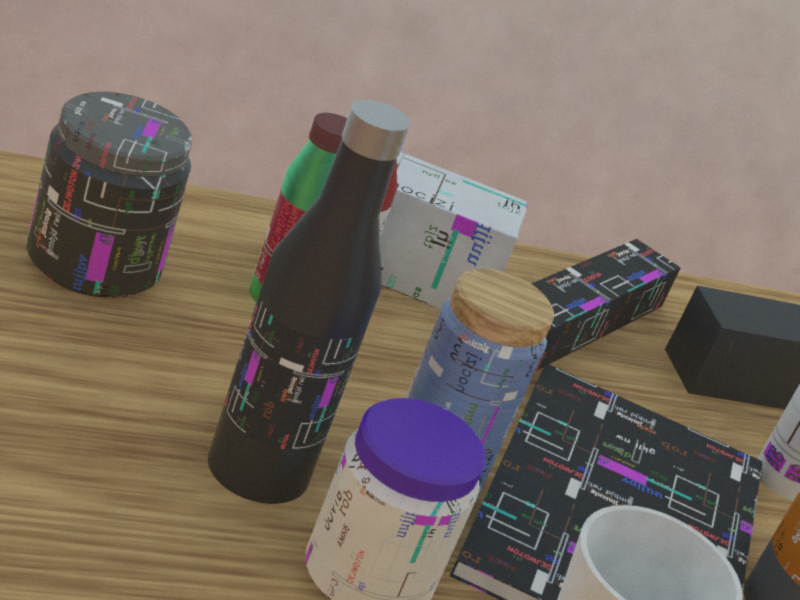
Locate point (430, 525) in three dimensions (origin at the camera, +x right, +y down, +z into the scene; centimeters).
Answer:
(1.5, 11.1, 72.4)

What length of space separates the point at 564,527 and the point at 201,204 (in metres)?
0.373

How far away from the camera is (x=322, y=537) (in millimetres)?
755

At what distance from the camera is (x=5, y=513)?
742 mm

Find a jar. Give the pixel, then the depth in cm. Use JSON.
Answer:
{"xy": [109, 194], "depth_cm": 87.7}

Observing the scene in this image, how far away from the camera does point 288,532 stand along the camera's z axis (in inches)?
31.41

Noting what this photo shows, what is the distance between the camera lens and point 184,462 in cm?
81.9

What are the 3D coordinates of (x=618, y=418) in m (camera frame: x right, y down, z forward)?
(0.145, 0.079, 0.974)

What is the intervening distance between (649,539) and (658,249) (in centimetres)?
86.5

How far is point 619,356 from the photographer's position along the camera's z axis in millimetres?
1069

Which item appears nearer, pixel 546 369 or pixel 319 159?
pixel 319 159

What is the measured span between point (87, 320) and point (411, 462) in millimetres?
277

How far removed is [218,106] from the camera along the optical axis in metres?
1.370

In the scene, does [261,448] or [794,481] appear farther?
[794,481]

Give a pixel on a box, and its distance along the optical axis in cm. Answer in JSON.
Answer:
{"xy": [603, 296], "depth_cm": 105.3}

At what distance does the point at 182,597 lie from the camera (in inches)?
28.86

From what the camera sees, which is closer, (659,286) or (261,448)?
(261,448)

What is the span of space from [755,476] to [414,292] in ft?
0.872

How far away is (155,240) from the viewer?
91.3 cm
